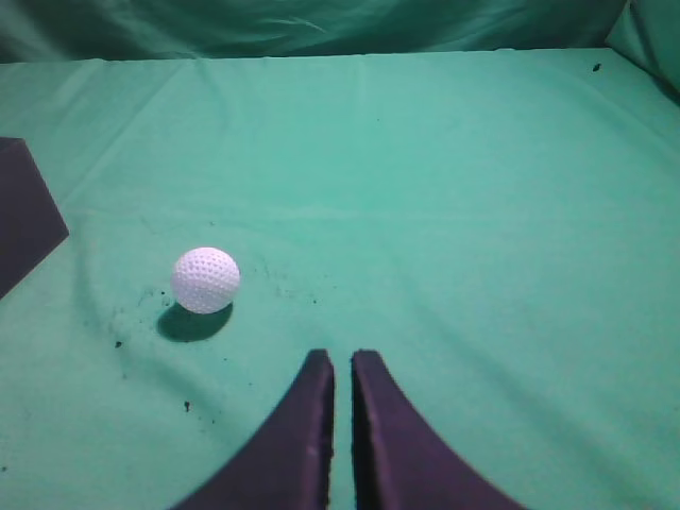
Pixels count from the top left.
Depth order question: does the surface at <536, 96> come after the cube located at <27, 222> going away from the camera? Yes
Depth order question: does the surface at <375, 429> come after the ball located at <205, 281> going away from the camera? No
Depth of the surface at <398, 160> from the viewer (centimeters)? 44.3 cm, roughly.
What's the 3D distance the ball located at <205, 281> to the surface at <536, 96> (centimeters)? 38.6 cm
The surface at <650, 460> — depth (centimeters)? Roughly 22.8 cm from the viewpoint.
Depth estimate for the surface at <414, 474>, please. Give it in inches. It's 2.8 in away.
